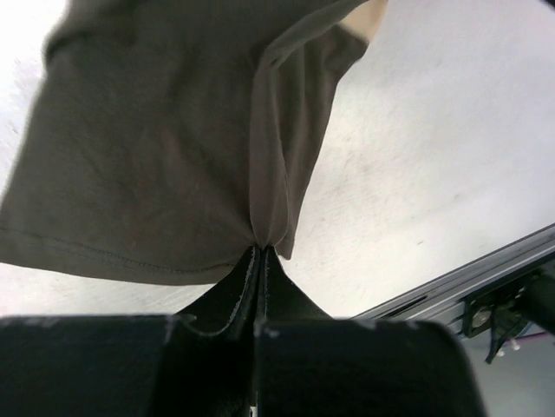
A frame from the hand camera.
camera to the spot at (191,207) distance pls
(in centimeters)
22.1 cm
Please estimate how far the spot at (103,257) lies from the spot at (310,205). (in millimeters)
153 mm
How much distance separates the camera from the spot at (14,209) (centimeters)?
19.3 cm
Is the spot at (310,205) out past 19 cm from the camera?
yes
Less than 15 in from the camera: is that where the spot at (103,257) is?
yes
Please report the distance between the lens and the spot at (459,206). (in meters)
0.340 m
